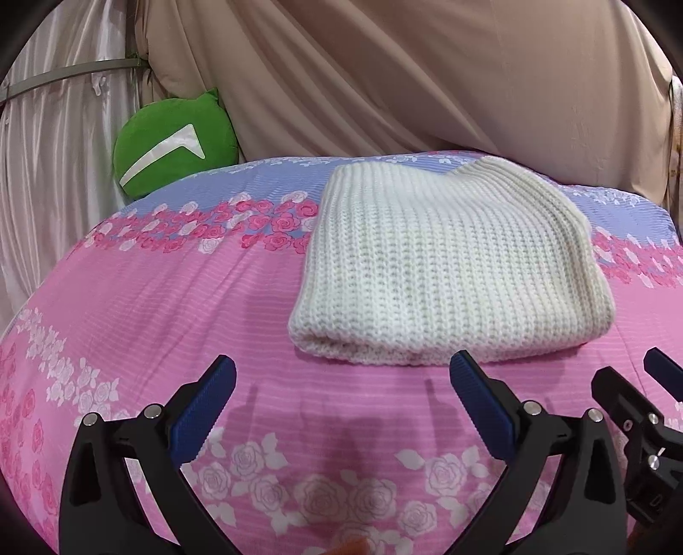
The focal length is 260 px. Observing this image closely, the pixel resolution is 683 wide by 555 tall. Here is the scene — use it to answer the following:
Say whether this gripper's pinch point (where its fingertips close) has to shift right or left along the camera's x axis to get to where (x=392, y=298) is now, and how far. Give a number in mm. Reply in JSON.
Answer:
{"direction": "right", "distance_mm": 28}

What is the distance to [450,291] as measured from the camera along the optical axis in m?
0.136

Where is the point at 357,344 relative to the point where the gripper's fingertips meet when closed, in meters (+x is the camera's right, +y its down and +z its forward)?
(0.010, 0.002, 0.012)

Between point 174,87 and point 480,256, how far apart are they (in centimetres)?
77.6

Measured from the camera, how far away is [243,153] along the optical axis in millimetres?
587

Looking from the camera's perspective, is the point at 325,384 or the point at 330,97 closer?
the point at 325,384

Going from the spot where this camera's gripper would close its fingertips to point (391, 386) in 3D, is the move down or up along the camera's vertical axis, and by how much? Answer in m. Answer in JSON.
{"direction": "down", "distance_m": 0.028}

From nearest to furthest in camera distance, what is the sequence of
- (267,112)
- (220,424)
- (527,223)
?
(220,424)
(527,223)
(267,112)

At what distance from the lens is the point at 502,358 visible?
5.44 inches

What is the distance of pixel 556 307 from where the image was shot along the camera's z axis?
12.0 cm

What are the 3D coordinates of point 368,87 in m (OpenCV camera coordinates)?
(0.057, -0.386, 0.429)

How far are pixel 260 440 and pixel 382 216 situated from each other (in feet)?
0.489

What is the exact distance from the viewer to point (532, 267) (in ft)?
0.451

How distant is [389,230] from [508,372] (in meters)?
0.121

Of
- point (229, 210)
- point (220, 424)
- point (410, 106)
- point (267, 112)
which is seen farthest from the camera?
point (267, 112)

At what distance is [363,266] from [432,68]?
45.2 cm

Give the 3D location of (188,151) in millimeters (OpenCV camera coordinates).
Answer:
(-358, -301, 496)

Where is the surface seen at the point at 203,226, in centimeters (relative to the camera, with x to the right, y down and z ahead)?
(-18.2, -7.0, 31.4)

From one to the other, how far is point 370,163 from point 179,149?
1.709 feet

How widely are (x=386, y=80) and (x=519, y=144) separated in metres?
0.299

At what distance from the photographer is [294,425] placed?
0.128 metres

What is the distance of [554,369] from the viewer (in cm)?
12.9

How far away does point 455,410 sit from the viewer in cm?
12.6

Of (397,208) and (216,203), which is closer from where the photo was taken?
(397,208)

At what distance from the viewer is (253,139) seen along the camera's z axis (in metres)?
0.548

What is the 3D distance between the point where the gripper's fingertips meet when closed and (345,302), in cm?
2.3

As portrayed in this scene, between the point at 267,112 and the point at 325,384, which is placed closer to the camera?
the point at 325,384
